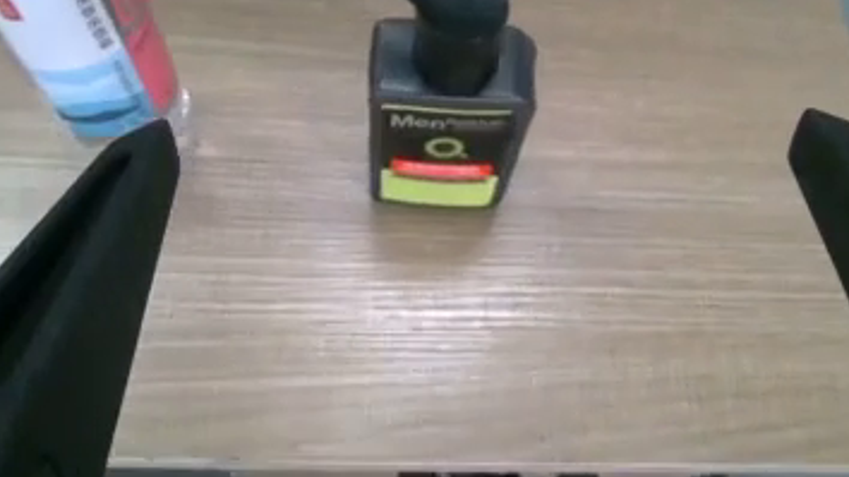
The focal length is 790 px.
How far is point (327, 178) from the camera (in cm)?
38.4
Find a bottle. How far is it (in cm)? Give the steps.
Location: (452, 61)
Edge pixels: (369, 82), (534, 89)
Apparent span = sqrt((534 - 369)^2 + (89 - 82)^2) = 165 px
True span ≈ 6.0 cm
Depth = focal length * true span / apparent span = 790 * 6.0 / 165 = 28.7 cm
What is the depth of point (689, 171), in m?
0.403
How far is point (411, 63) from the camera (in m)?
0.288
